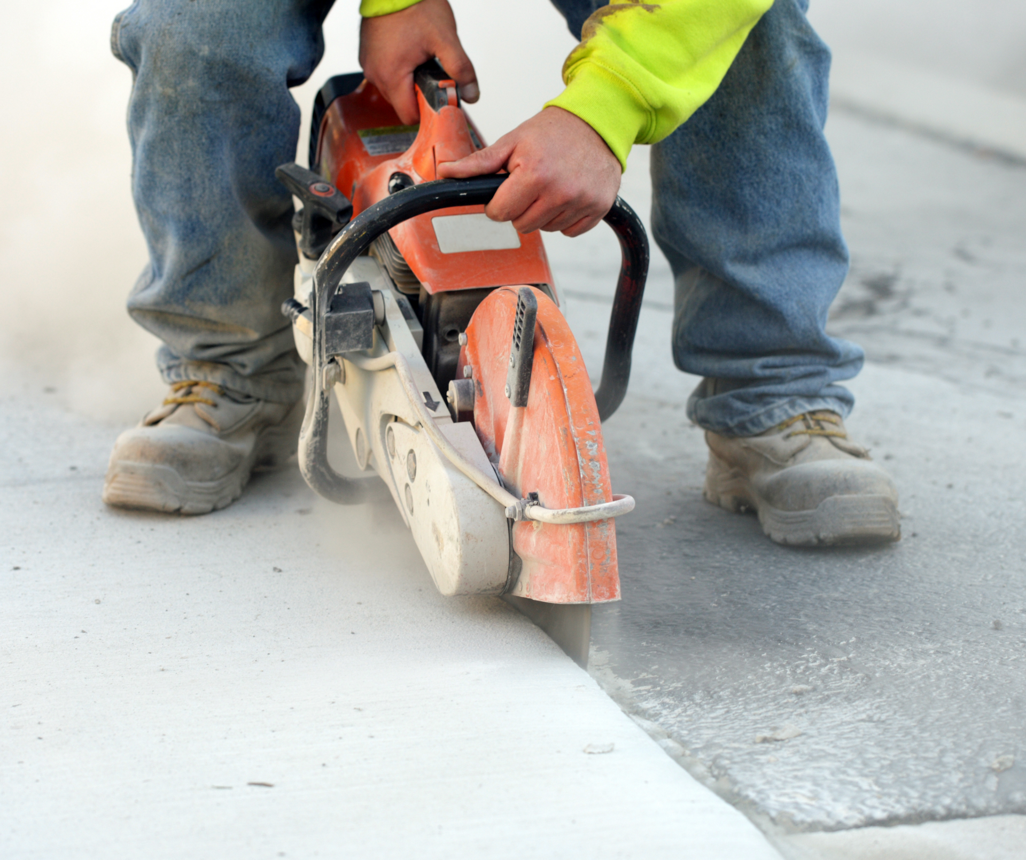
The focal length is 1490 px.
**Hey, how wide's the tan leather work boot at (198, 449)? Report lengths in feet.**
0.4

**Depth estimate for the tan leather work boot at (198, 449), please. Report lengths in feet.**
5.0

